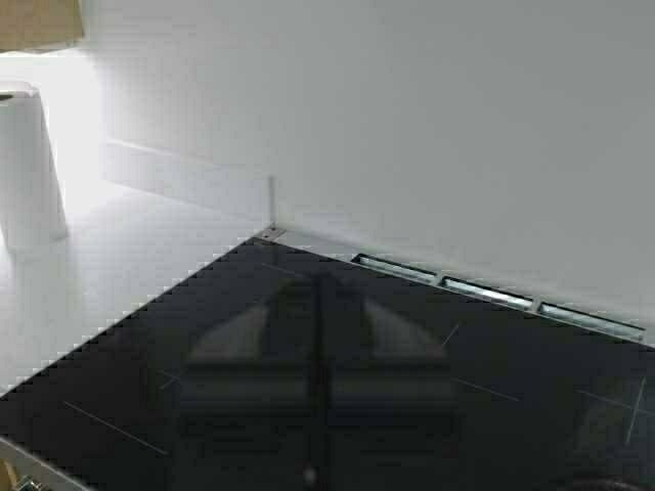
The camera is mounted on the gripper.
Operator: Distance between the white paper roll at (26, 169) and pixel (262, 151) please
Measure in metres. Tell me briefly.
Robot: Just about 0.336 meters.
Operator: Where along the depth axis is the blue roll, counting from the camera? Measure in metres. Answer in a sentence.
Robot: The camera can't see the blue roll from here.
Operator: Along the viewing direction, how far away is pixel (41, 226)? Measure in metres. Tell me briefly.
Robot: Looks like 1.030 meters.
